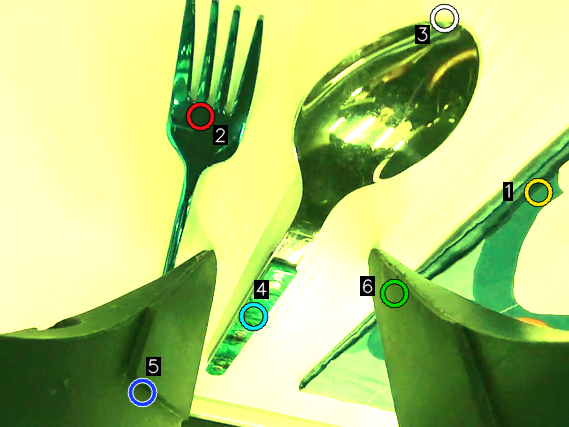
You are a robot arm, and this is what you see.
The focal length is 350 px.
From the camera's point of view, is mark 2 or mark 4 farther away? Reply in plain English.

Between mark 4 and mark 2, the greater distance from the camera belongs to mark 4.

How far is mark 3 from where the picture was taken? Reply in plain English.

Looking through the camera, mark 3 is about 8.8 centimeters away.

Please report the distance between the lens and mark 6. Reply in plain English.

The distance between the lens and mark 6 is 11.1 centimeters.

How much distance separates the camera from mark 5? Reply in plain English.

Mark 5 sits 7.9 centimeters from the camera.

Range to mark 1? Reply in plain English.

The distance from the camera to mark 1 is 11.8 centimeters.

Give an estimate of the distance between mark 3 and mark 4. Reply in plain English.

As the crow flies, mark 3 to mark 4 is 13.8 centimeters.

